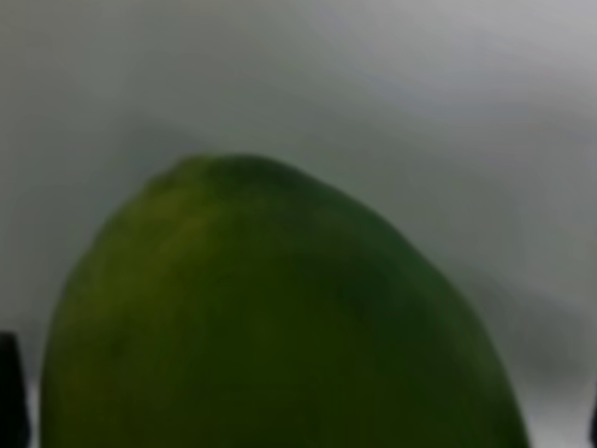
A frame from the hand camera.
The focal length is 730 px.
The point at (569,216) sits 5 in from the camera.
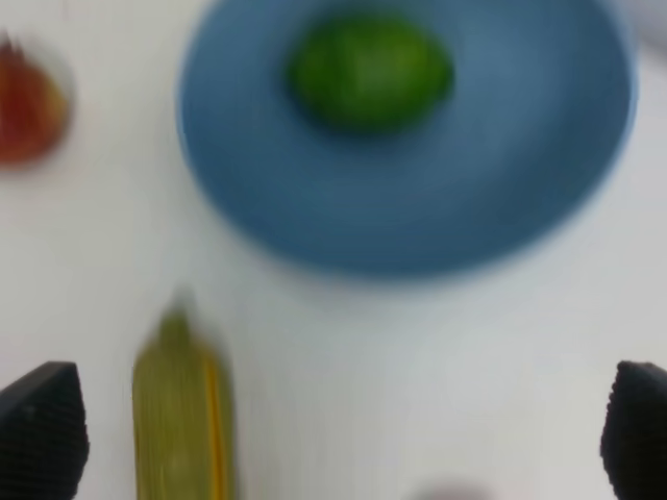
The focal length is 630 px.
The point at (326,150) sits 14 in from the camera.
